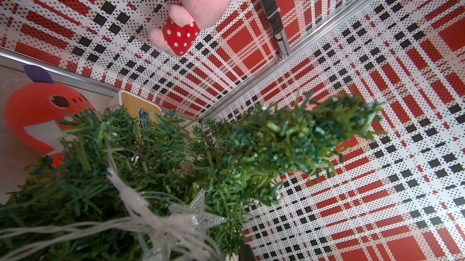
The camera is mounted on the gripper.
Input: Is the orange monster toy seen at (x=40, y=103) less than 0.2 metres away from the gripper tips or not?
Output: No
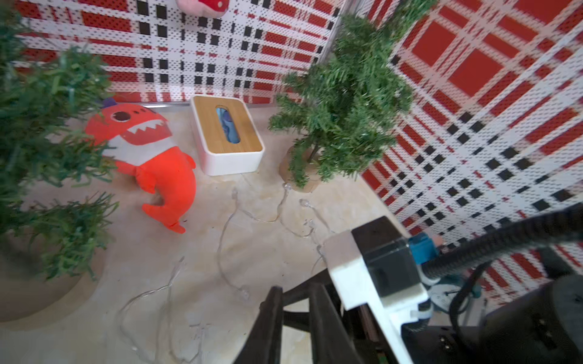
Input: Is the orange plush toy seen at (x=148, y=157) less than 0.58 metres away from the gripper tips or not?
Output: Yes
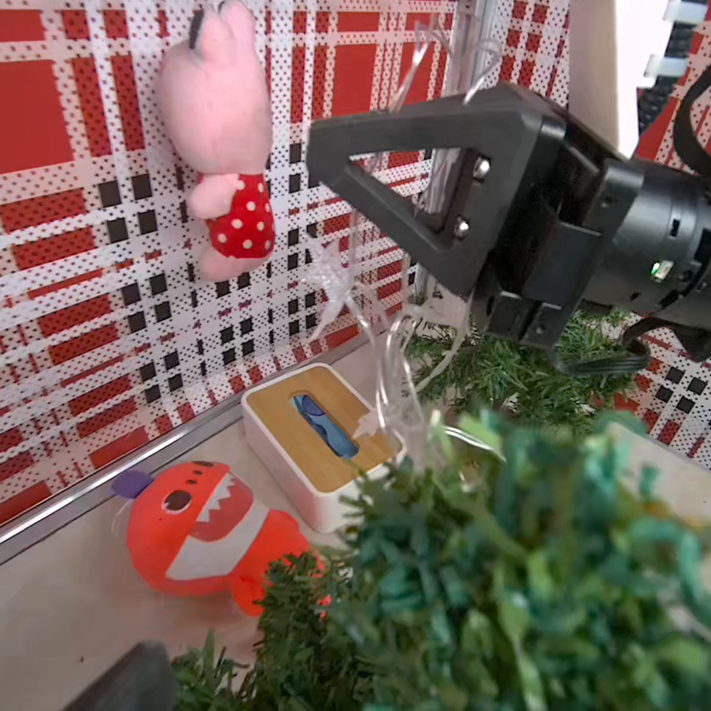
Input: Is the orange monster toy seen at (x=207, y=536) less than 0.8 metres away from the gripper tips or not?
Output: Yes
